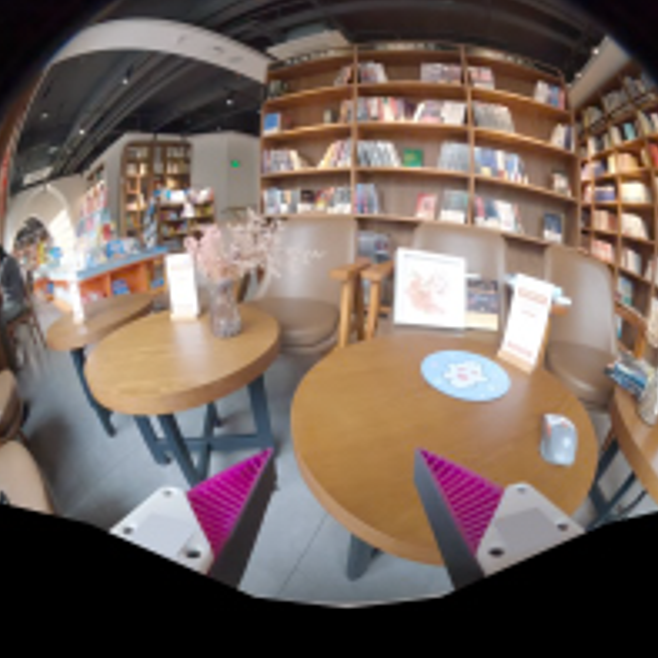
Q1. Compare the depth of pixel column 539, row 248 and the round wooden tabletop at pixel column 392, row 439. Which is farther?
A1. pixel column 539, row 248

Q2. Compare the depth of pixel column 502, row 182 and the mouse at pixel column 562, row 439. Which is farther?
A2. pixel column 502, row 182

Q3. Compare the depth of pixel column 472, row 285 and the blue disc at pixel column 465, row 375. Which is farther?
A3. pixel column 472, row 285

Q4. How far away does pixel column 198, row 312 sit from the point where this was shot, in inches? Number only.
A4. 34.7

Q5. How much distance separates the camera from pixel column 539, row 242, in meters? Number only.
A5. 1.681

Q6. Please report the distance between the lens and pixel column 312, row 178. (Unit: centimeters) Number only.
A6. 233.6

